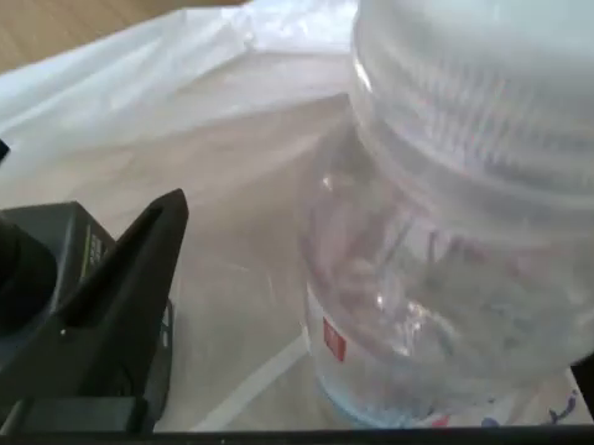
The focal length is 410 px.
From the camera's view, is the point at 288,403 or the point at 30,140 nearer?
the point at 288,403

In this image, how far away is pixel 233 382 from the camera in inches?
7.73

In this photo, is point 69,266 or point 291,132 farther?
point 291,132

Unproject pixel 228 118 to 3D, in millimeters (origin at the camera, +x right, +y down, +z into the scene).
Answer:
(-51, -79, 304)

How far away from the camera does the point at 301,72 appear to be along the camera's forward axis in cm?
31.9

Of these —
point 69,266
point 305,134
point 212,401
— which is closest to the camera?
point 69,266

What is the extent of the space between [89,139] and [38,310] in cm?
22.1

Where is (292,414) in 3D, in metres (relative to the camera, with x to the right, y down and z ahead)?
(-0.002, 0.089, 0.186)

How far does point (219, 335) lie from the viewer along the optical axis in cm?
20.8

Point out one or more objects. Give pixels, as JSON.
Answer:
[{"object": "clear plastic bottle", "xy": [475, 247]}]

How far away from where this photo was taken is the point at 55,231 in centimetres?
14.6

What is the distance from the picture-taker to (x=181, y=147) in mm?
298

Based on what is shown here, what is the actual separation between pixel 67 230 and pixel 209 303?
0.09 m

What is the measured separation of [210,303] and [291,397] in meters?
0.07

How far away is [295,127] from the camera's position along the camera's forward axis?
29.0 cm

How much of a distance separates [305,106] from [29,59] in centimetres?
27.3

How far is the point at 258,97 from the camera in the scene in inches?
12.19

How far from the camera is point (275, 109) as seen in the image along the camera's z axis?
302mm
